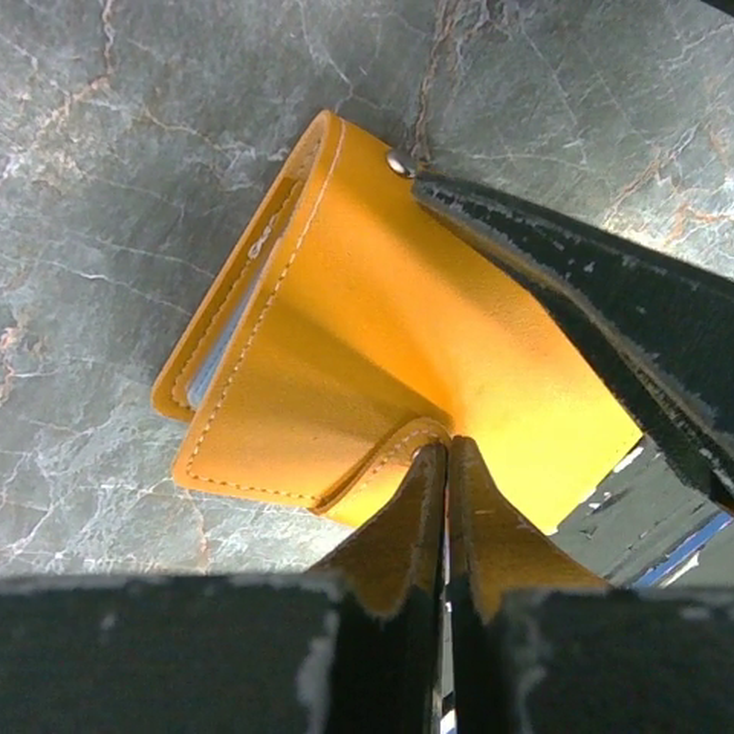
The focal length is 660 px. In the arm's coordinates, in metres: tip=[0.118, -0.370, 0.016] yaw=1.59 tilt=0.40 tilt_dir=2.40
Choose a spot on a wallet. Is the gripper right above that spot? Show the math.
Wallet: at (369, 347)
Going straight down, the gripper lands at: (421, 397)
Offset right in the picture: about -0.014 m
Offset up in the picture: about 0.028 m
Picture right, in the arm's axes = (cos(yaw), sin(yaw)) = (cos(1.59), sin(1.59)) = (-0.019, 1.000)
Picture up, in the arm's axes = (-sin(yaw), cos(yaw)) = (-1.000, -0.019)
Move = offset right * picture right + offset up * picture up = -0.014 * (-0.019, 1.000) + 0.028 * (-1.000, -0.019) = (-0.028, -0.015) m
New position = tip + move = (0.118, -0.370) + (-0.028, -0.015) = (0.090, -0.385) m
Length of the move = sqrt((-0.028)^2 + (-0.015)^2) = 0.032 m
Lined up (within 0.02 m)? 0.032 >= 0.02, so no
